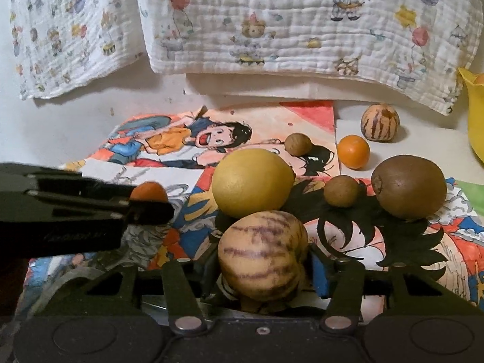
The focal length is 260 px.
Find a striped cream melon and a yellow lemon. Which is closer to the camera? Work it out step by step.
Striped cream melon: pixel (262, 260), depth ≈ 11.2 cm
Yellow lemon: pixel (252, 183), depth ≈ 17.9 cm
Compare the depths: 11.2 < 17.9
Closer: striped cream melon
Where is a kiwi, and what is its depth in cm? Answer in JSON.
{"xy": [409, 186], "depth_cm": 16.5}
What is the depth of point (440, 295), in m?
0.061
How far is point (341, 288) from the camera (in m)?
0.073
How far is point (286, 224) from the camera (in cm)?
12.5
